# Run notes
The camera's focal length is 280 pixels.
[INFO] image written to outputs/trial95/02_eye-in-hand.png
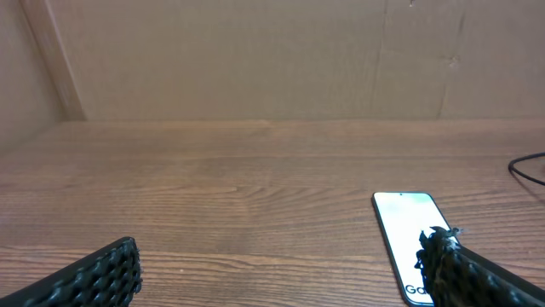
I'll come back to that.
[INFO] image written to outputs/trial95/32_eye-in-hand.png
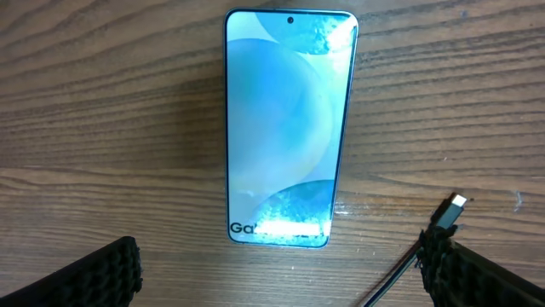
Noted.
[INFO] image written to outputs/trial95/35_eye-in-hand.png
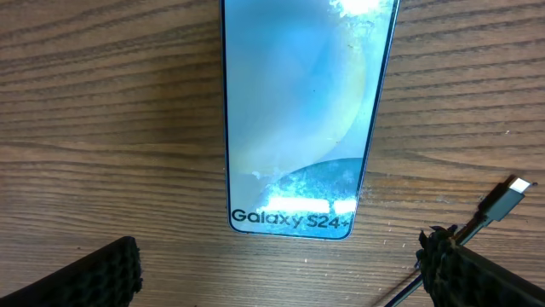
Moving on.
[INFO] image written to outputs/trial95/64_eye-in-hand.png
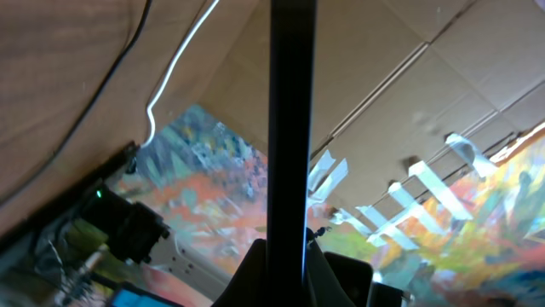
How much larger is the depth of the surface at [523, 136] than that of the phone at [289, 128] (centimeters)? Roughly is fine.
78 cm

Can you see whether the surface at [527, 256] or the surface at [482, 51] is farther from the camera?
The surface at [527, 256]

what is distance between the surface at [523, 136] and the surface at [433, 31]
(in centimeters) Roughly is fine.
44 cm

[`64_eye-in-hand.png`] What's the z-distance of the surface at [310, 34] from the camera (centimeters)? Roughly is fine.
5 cm

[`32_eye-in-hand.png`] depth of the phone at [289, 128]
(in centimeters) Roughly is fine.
17 cm

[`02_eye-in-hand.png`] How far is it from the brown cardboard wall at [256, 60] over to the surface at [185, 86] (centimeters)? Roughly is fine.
17 cm

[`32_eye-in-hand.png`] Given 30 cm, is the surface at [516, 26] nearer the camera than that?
Yes

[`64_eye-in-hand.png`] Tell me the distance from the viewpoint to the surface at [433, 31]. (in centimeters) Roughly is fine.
75 cm

